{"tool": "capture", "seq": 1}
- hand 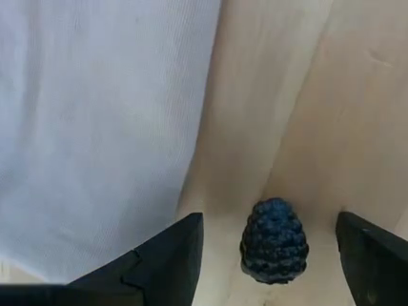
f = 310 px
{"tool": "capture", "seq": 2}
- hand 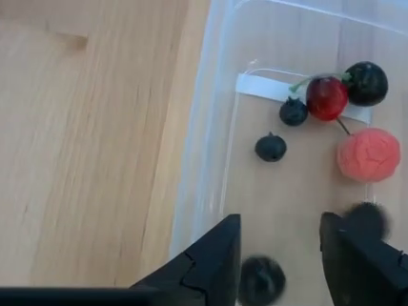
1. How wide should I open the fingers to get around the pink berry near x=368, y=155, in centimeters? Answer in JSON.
{"answer_cm": 3.3}
